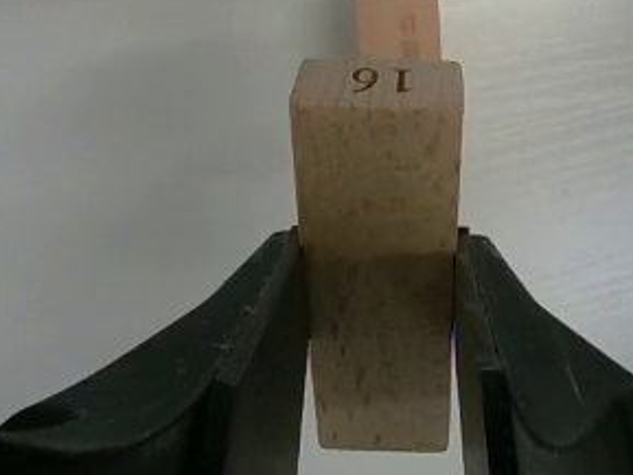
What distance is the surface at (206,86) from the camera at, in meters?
0.297 meters.

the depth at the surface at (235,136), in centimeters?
30.2 centimeters.

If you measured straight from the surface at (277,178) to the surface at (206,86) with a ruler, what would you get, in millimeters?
40 millimeters.

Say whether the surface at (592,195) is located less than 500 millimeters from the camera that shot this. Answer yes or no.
Yes.

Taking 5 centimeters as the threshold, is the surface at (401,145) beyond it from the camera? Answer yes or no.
Yes.

